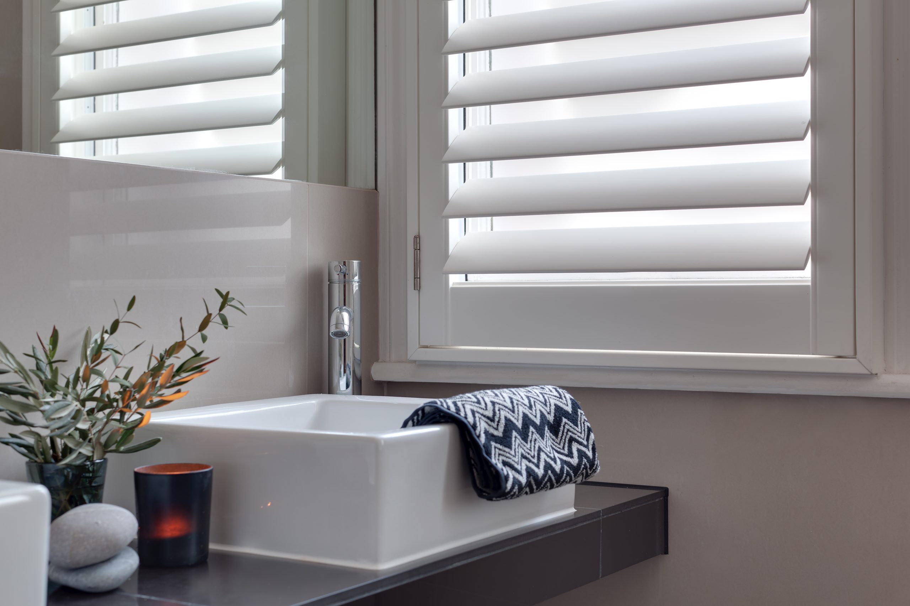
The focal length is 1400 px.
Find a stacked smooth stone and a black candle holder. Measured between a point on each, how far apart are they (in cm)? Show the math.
Stacked smooth stone: at (93, 548), depth ≈ 129.0 cm
Black candle holder: at (173, 513), depth ≈ 137.5 cm
Difference across the image ≈ 6.0 cm
Depth difference = 137.5 − 129.0 = 8.5 cm
Total distance = √(difference across the image² + depth difference²) = √(6.0² + 8.5²) = 10.4 cm
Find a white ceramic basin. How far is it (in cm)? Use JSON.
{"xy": [330, 479], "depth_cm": 138.7}
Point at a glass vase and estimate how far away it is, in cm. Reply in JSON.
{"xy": [69, 483], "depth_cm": 138.5}
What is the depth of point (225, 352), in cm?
179.4
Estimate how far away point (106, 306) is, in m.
1.62
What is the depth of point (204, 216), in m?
1.76
